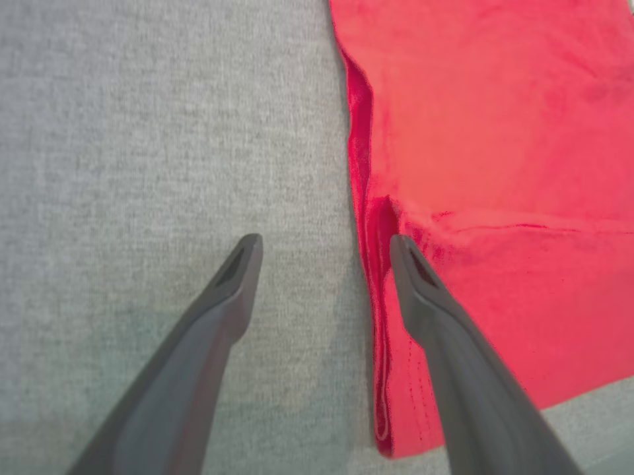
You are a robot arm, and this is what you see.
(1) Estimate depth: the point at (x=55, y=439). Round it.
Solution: Approx. 9 centimeters
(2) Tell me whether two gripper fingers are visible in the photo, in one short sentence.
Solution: Yes, two gripper fingers are visible.
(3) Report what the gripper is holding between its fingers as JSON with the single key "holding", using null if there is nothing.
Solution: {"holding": null}
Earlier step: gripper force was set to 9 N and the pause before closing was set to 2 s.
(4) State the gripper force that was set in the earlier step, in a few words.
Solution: 9 N
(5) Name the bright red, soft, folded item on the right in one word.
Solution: Cloth
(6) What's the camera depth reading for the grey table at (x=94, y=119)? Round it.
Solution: Approx. 10 centimeters
